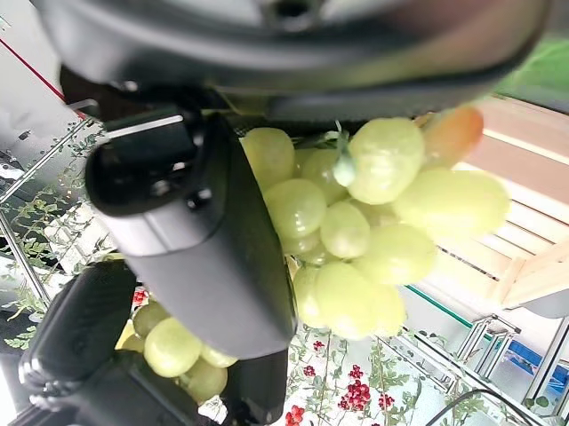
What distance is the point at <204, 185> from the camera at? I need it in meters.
About 0.052 meters.

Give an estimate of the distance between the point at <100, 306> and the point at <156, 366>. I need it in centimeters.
About 3.1 centimeters.

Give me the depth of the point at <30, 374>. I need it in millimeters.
About 87 millimeters.

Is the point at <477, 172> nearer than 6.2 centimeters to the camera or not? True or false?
False.

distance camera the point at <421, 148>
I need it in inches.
About 3.4 inches.

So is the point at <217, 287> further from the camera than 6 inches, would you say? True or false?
False.

